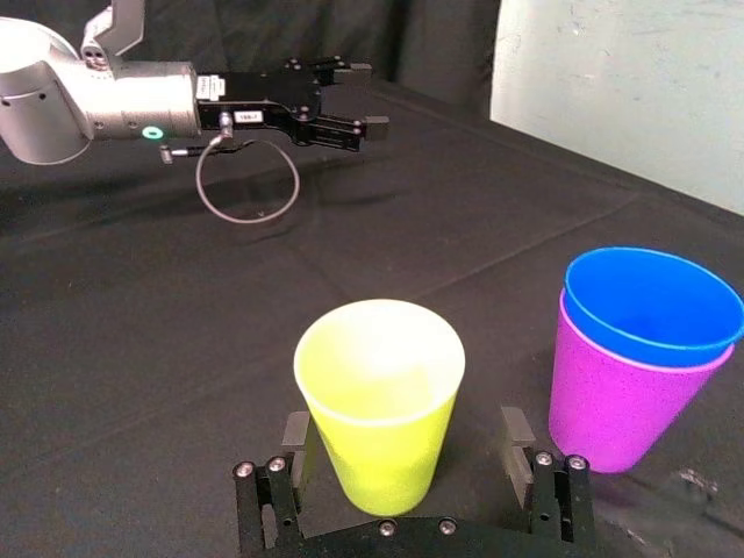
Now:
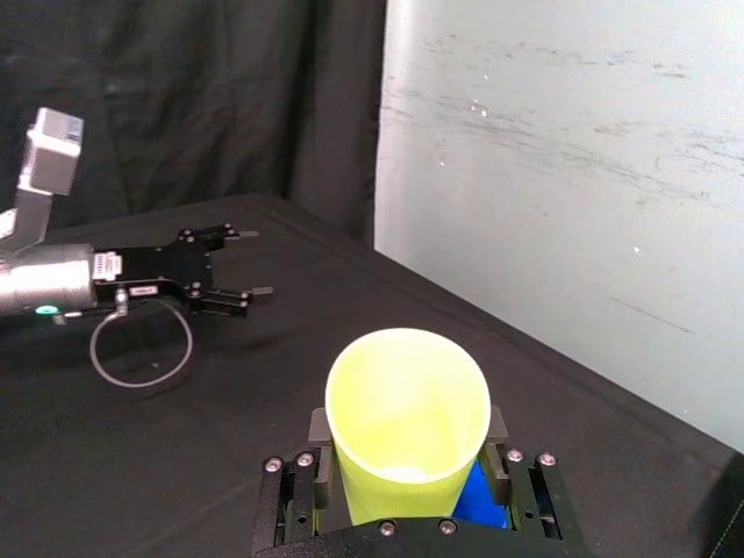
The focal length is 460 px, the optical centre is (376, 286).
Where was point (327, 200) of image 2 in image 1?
[437, 86]
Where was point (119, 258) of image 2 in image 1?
[222, 81]
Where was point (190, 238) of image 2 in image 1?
[296, 66]
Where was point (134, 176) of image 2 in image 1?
[238, 53]
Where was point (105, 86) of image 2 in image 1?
out of view
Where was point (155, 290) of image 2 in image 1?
[260, 116]
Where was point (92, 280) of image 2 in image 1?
[196, 101]
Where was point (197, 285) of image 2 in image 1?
[305, 109]
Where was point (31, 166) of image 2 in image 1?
out of view
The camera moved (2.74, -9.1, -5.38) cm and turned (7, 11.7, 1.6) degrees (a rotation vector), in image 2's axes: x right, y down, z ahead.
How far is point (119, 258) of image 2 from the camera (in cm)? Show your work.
Same point in image 1: (222, 81)
Lens distortion: small
Corrected for the turn = (222, 81) rotated by (-7, -11.7, -1.6) degrees = (113, 135)
Disparity in y = 135 − 258 = -123 px
Pixels from centre = 135 − 286 = -151 px
Depth = (focal length × move down − pixels from centre × move ahead) ÷ disparity = (460 × (-9.1) − (-151) × (-5.38)) ÷ (-123) = (-4186 − 812.38) ÷ (-123) = -4998.38 ÷ (-123) = 40.6 cm
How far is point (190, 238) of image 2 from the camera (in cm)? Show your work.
Same point in image 1: (296, 66)
Lens distortion: small
Corrected for the turn = (296, 66) rotated by (-7, -11.7, -1.6) degrees = (195, 125)
Disparity in y = 125 − 238 = -113 px
Pixels from centre = 125 − 286 = -161 px
Depth = (focal length × move down − pixels from centre × move ahead) ÷ disparity = (460 × (-9.1) − (-161) × (-5.38)) ÷ (-113) = (-4186 − 866.18) ÷ (-113) = -5052.18 ÷ (-113) = 44.7 cm
